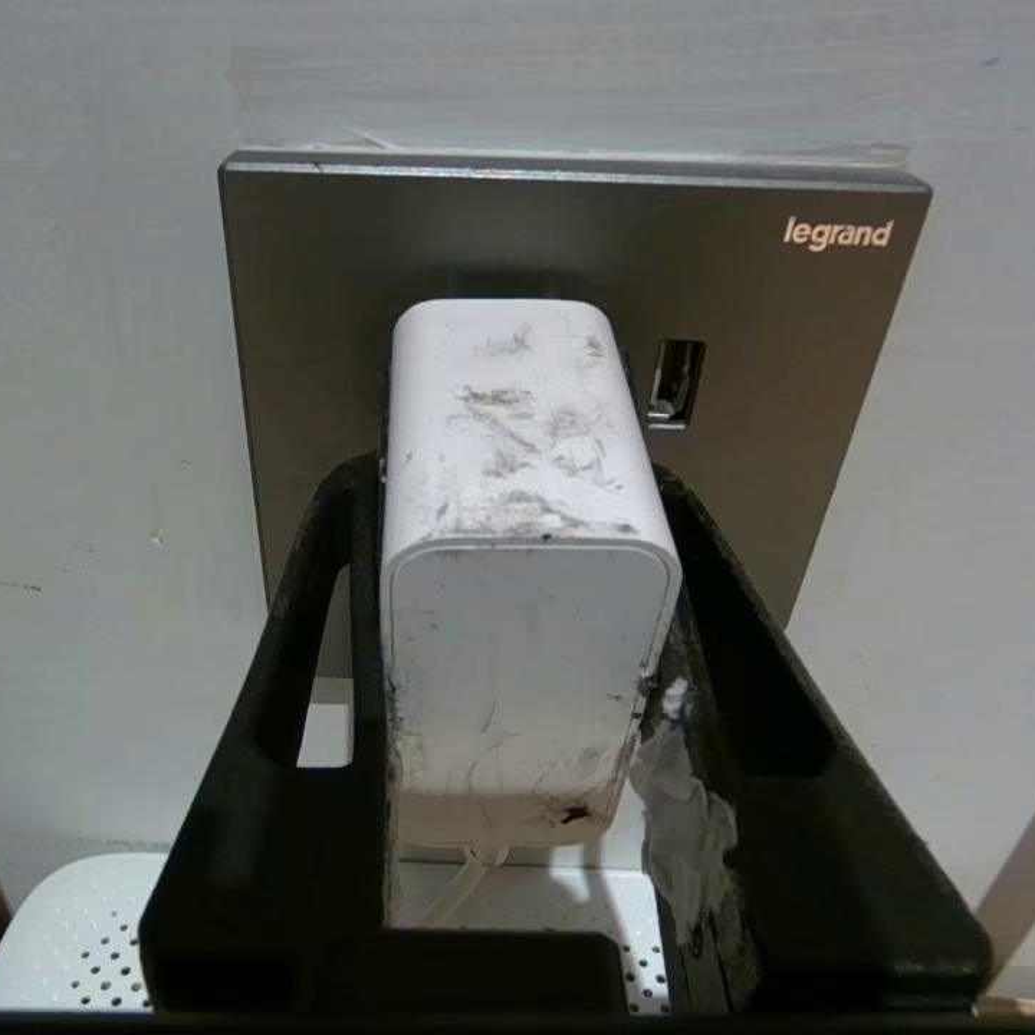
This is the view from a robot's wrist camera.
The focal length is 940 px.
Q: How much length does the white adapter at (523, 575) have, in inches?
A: 2.8 inches
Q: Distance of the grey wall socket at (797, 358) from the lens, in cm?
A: 13.0 centimeters
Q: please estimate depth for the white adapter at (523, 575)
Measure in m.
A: 0.093 meters
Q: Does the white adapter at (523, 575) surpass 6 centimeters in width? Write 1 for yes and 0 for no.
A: 0
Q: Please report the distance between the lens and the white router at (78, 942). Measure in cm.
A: 21.1 centimeters
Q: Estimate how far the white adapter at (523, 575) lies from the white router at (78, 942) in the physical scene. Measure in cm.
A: 17.3 centimeters
